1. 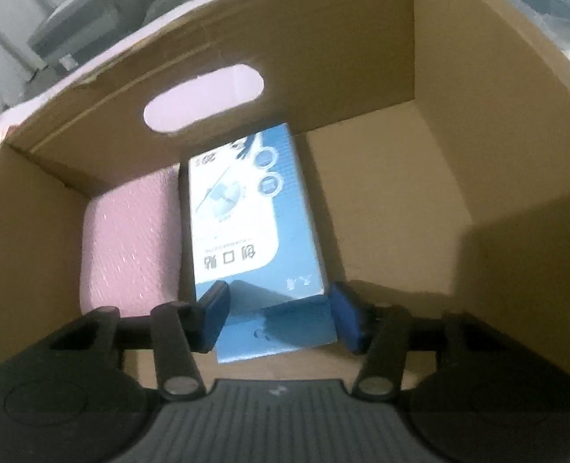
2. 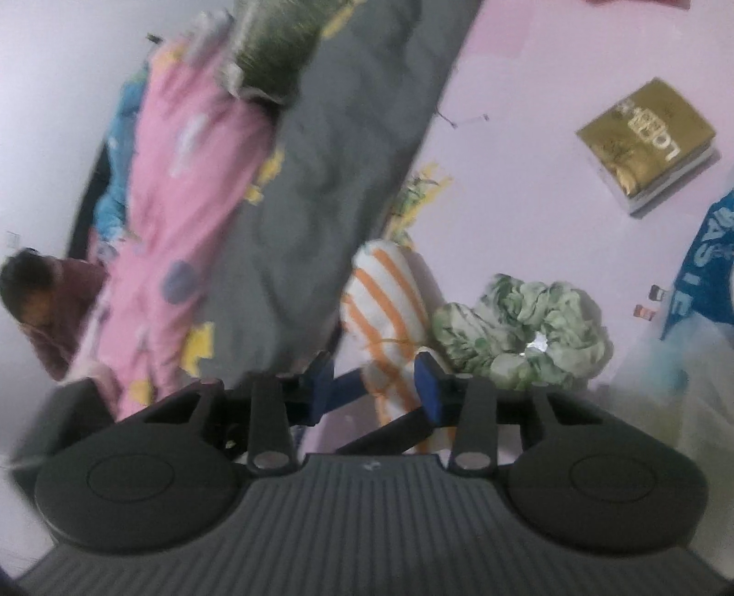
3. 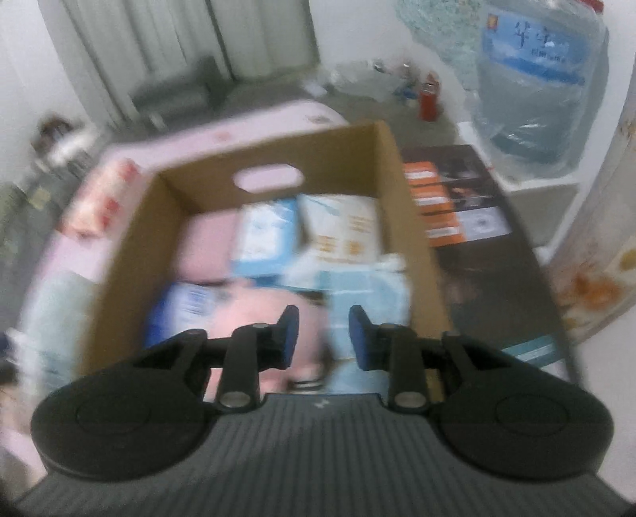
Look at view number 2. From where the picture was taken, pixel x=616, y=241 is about 151 millimetres away.
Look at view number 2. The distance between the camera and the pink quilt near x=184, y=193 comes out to 376 millimetres.
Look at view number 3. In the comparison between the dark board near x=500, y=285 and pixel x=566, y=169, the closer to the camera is the dark board near x=500, y=285.
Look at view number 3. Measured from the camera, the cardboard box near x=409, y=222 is 231 millimetres away.
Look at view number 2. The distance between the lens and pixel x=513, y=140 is 202 millimetres.
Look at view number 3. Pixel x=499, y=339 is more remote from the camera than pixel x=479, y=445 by 255 millimetres.
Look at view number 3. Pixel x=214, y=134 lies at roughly 580 millimetres from the camera.
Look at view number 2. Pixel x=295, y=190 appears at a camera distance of 264 millimetres.
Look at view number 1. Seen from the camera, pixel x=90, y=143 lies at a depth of 177 millimetres.
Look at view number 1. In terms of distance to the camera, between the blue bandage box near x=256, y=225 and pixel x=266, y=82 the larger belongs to pixel x=266, y=82.
